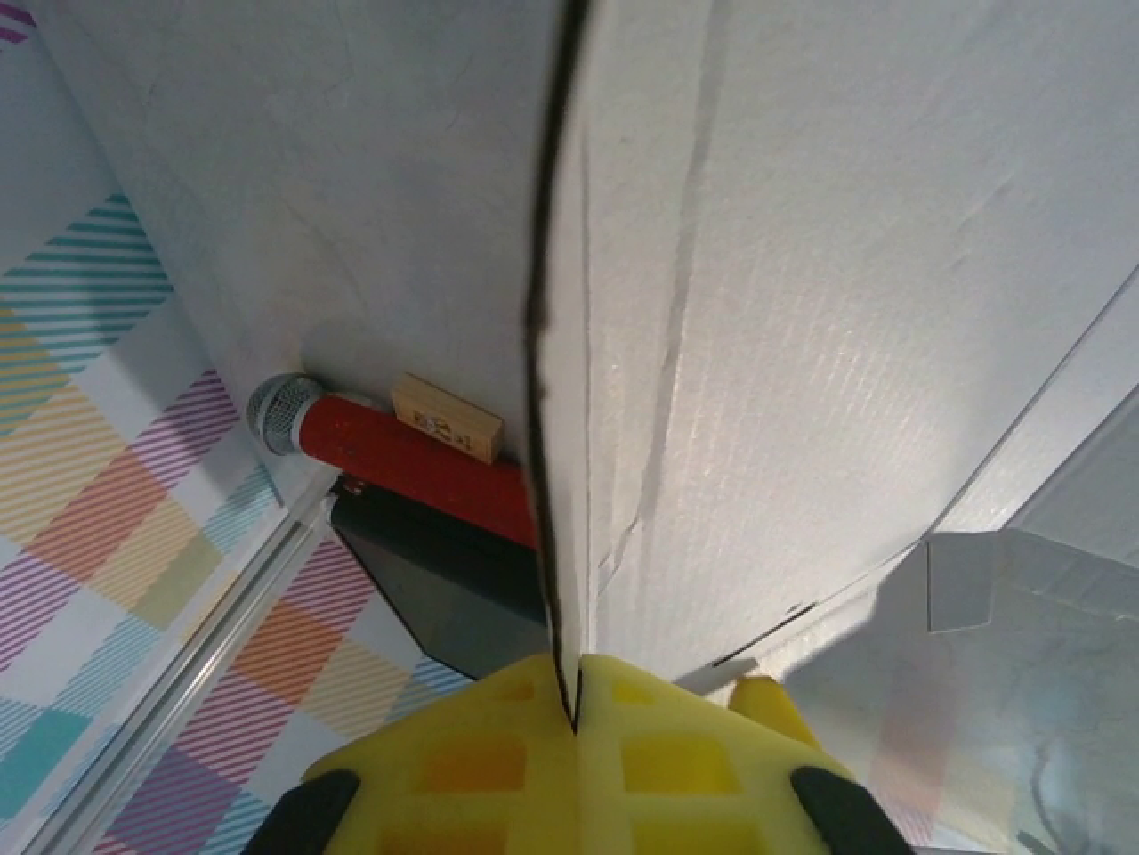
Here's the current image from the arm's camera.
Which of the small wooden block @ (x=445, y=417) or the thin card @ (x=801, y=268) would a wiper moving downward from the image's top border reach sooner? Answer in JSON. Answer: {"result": "the thin card"}
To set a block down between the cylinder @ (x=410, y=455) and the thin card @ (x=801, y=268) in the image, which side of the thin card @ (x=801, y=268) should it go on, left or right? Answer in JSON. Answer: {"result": "left"}
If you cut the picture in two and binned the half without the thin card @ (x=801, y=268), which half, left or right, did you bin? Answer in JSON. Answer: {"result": "left"}
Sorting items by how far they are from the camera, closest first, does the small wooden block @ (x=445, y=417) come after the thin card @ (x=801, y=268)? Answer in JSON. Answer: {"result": "yes"}
